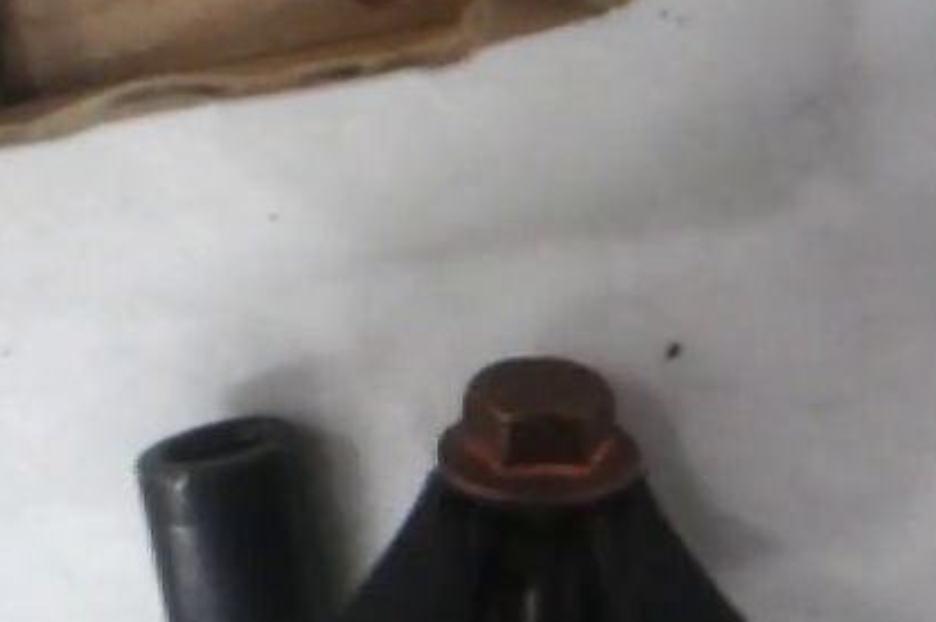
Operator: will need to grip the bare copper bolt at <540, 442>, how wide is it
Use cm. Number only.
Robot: 1.9
